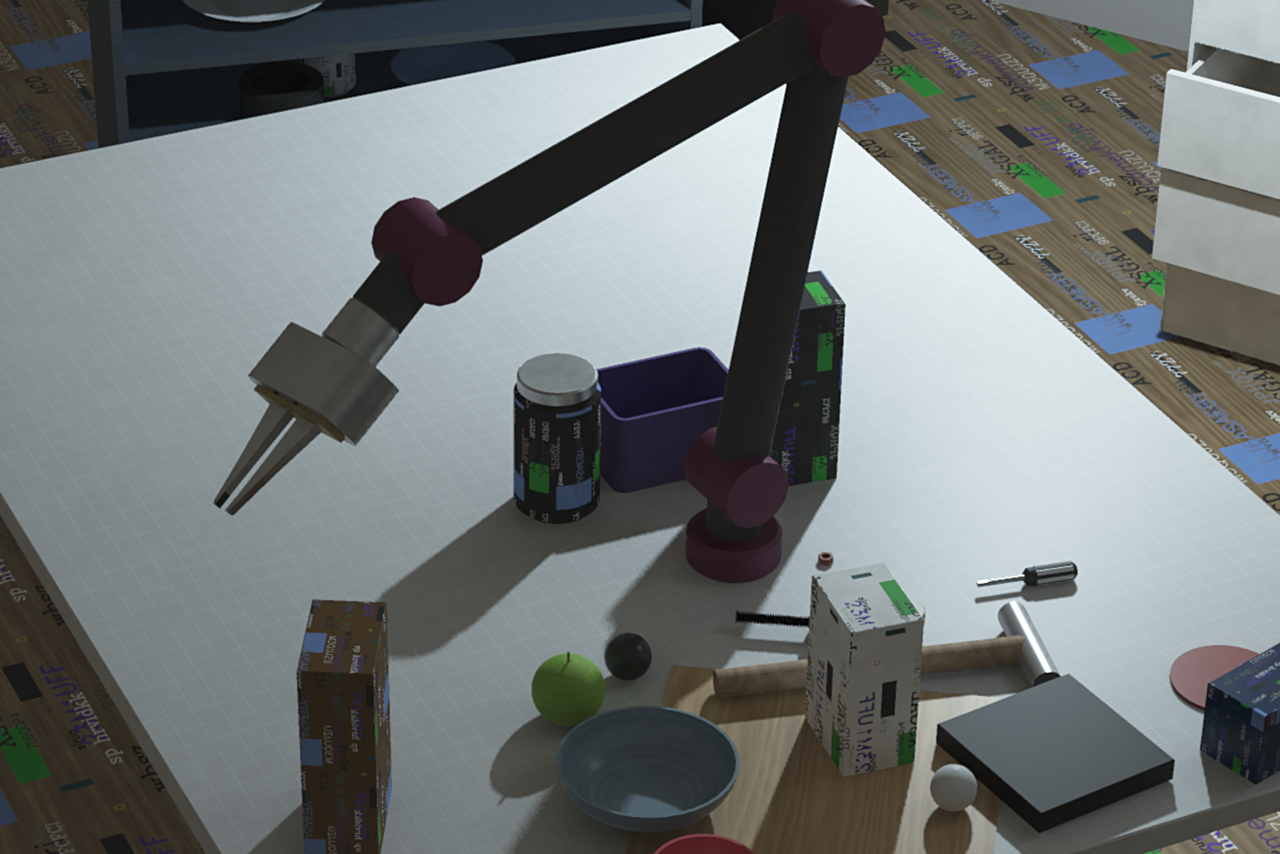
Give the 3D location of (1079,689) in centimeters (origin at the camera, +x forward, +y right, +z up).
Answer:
(321.5, 38.7, -23.1)

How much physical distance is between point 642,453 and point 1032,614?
0.414 m

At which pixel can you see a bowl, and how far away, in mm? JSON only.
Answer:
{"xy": [647, 767], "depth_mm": 3139}

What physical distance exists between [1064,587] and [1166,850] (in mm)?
759

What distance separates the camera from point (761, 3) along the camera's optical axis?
4863 millimetres

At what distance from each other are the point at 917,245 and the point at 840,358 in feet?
1.638

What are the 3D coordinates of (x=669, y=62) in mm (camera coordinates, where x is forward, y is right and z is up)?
(4304, 35, 430)

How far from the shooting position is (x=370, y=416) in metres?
3.046

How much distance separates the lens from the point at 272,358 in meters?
3.115

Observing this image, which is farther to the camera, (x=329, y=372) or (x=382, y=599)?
(x=382, y=599)

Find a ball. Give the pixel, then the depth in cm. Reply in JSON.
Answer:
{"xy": [953, 787], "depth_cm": 307.6}

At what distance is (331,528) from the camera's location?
3.456 m

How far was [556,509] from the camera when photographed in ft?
11.327

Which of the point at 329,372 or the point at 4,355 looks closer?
the point at 329,372

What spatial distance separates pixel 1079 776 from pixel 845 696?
212 millimetres

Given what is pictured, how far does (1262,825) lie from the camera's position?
409.2cm

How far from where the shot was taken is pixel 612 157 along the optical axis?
312.1 cm

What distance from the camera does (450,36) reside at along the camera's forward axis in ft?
15.723

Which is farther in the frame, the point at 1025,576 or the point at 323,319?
the point at 323,319
